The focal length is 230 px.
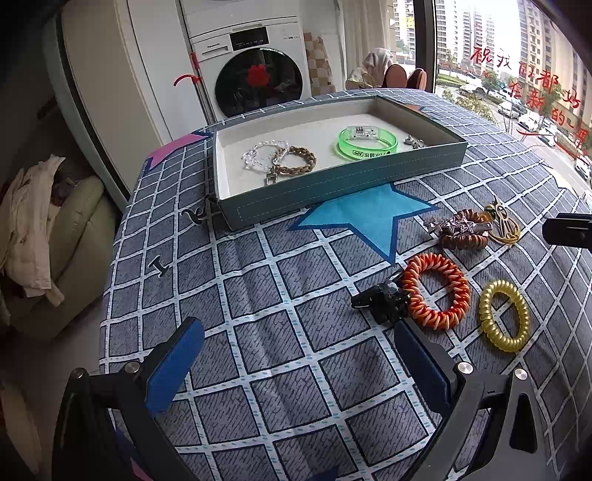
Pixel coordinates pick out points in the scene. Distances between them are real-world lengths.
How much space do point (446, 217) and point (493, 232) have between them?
5.4cm

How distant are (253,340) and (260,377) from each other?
2.5cm

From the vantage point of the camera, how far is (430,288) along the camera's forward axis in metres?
0.14

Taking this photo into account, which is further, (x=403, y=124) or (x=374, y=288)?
(x=403, y=124)

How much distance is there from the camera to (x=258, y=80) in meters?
0.97

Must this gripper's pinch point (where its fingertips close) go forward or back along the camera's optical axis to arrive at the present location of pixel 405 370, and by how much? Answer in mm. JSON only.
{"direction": "back", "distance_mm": 20}

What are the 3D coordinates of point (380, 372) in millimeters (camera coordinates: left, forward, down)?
(-47, 113, 69)

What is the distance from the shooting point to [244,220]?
0.633ft

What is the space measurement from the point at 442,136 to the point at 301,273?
0.27 meters

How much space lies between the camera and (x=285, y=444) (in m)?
0.09

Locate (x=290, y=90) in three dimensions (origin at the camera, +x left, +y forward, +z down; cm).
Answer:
(4.6, 107.7, -94.0)

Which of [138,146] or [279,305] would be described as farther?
[138,146]

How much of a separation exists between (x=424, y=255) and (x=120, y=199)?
1243 millimetres

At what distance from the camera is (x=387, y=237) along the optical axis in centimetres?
17.2

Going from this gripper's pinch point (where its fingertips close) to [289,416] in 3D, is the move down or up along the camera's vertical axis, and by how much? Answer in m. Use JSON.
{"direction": "down", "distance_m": 0.057}

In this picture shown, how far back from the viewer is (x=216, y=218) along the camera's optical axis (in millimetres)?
212

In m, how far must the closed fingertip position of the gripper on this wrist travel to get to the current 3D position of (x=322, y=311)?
0.02

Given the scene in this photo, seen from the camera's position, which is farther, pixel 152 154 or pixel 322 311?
pixel 152 154

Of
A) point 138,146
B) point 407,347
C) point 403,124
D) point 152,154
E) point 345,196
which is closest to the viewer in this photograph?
point 407,347

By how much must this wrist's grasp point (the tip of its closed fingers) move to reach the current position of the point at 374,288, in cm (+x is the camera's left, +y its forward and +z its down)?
(-4.7, 0.1, -1.3)

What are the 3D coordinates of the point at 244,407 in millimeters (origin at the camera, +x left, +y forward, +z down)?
(32, 110, 91)

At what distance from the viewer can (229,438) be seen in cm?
9.8

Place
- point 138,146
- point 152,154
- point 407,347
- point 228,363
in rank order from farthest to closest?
1. point 138,146
2. point 152,154
3. point 228,363
4. point 407,347

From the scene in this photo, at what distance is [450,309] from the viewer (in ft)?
0.39

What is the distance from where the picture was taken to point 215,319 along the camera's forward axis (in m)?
0.15

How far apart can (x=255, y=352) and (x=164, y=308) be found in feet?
0.30

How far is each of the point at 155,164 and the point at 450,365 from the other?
1.608 ft
